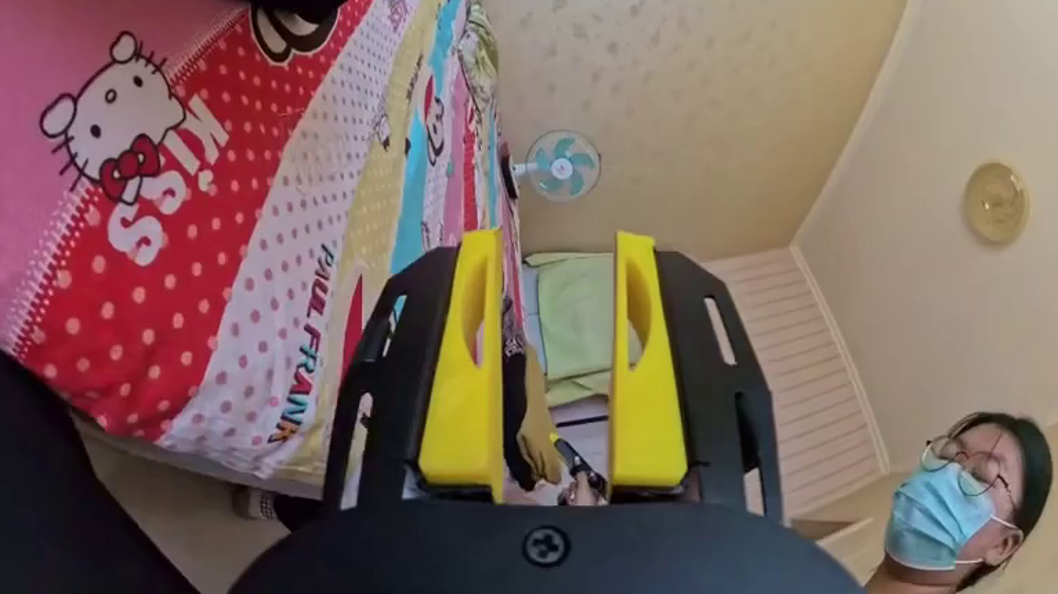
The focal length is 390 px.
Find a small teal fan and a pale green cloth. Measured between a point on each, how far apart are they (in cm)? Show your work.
Small teal fan: at (561, 163), depth ~ 207.0 cm
Pale green cloth: at (578, 318), depth ~ 286.3 cm
Difference in the image plane ~ 98.8 cm
Depth difference = 286.3 - 207.0 = 79.3 cm
Straight-line distance = sqrt(difference in the image plane**2 + depth difference**2) = sqrt(98.8**2 + 79.3**2) = 126.7 cm
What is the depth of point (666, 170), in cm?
262.4
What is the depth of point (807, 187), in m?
2.997
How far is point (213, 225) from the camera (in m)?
0.217
